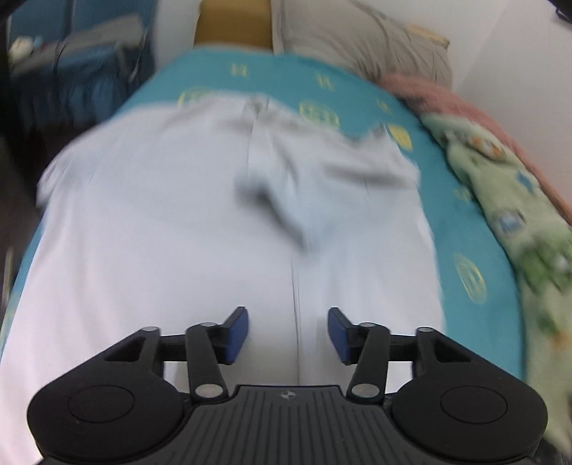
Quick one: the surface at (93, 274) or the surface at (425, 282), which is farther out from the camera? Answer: The surface at (425, 282).
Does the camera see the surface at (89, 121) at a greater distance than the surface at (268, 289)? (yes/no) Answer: Yes.
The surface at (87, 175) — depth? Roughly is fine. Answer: ~21 cm.
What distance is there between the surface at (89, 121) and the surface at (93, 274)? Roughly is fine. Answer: ~70 cm.
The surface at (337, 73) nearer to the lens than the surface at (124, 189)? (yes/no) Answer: No.
